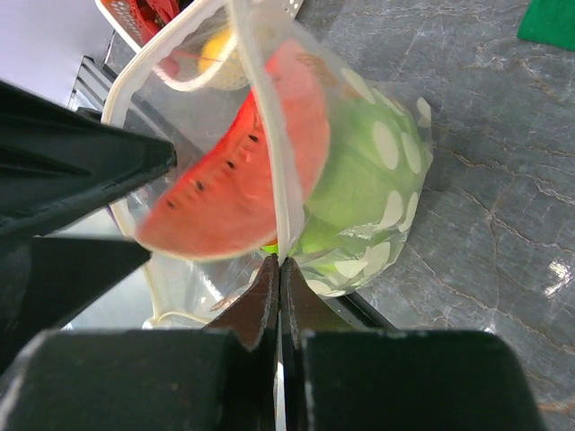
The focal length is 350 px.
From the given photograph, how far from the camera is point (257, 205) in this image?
0.625 ft

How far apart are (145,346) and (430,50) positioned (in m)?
0.37

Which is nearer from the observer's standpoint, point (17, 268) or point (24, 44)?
point (17, 268)

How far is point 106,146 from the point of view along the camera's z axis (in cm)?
12.5

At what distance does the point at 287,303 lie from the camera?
0.10m

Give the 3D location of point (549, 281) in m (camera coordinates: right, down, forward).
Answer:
(0.210, 0.052, 0.276)

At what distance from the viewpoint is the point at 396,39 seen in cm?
34.8

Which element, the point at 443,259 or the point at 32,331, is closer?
the point at 32,331

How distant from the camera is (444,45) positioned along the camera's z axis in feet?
1.06

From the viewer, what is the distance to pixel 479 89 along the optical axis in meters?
0.31

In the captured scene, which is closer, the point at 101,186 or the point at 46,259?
the point at 101,186

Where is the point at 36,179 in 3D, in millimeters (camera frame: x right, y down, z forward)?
(-78, -12, 109)

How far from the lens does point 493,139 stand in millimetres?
299

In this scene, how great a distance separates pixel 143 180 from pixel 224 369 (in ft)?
0.36

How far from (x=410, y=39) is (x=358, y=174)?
0.689 ft

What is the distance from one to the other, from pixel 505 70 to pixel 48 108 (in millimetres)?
332

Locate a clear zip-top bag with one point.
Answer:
(386, 153)

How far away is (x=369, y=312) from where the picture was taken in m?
0.36
